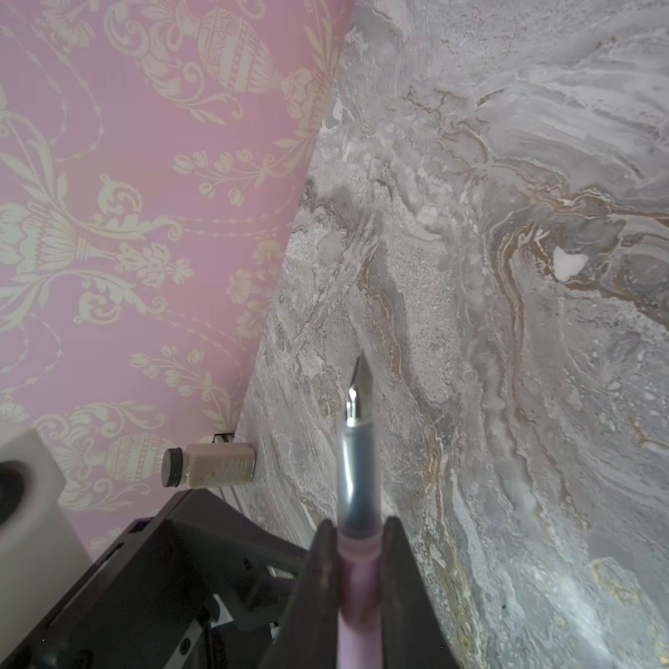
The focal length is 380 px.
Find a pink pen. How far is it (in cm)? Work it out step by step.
Position in the image: (358, 521)
Edge pixels: (337, 511), (381, 511)
Size in pixels = 381 - 337 = 44 px
True size ≈ 1.0 cm
Depth = focal length × true size / size in pixels = 380 × 1.0 / 44 = 8.6 cm
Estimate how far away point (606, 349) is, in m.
0.206
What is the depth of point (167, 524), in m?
0.164
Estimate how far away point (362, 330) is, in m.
0.372
